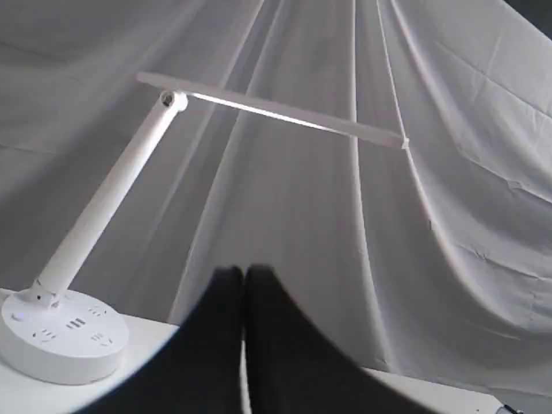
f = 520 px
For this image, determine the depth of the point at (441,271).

about 5.9 feet

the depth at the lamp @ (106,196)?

about 1.8 feet

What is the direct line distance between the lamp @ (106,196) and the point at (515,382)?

about 6.3 feet

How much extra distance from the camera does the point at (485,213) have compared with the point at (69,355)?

about 4.4 feet

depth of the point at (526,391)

about 6.7 feet

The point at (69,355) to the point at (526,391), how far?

about 6.5 feet

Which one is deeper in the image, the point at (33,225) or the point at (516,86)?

the point at (516,86)

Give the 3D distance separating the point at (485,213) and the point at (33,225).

about 4.8 feet

